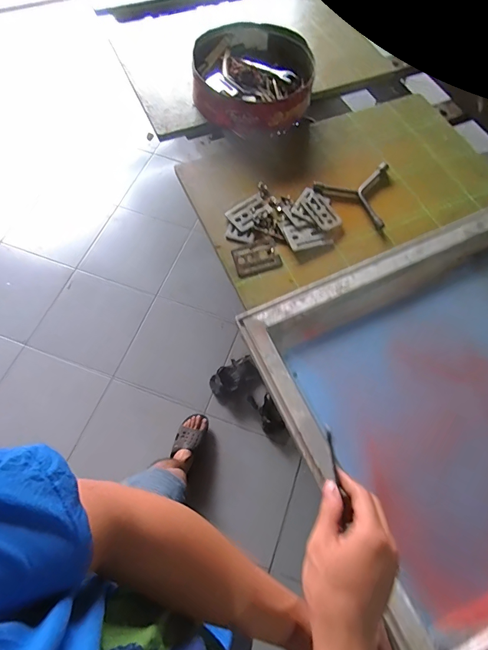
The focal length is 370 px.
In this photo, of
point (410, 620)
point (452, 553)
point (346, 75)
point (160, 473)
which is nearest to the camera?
point (410, 620)

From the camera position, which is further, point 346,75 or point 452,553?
point 346,75

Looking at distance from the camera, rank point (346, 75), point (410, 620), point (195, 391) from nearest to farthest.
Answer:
1. point (410, 620)
2. point (346, 75)
3. point (195, 391)

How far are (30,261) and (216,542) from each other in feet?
5.763

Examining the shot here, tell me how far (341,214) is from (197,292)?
995mm

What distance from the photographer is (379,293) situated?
0.603 meters

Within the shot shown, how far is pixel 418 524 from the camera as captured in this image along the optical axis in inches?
20.18

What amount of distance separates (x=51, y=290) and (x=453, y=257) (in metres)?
1.611

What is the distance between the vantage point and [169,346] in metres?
1.586

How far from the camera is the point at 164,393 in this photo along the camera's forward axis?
1.526m

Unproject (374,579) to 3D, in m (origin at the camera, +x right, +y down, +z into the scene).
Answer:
(0.107, 0.209, 0.303)

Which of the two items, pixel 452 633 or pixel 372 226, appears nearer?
pixel 452 633

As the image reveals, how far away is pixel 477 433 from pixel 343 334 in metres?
0.235

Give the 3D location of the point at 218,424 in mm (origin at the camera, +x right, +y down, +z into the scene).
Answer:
(-99, 385, 1427)

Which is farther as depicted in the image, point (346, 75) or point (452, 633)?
point (346, 75)

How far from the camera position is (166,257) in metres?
1.809

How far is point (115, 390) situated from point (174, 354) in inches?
10.73

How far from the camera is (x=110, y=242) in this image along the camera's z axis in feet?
5.733

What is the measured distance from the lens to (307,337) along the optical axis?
59.1 cm

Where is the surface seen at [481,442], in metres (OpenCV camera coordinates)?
(0.341, 0.169, 0.530)

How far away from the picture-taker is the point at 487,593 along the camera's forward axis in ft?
1.476

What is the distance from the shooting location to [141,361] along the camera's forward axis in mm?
1569

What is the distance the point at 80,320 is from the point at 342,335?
4.781ft
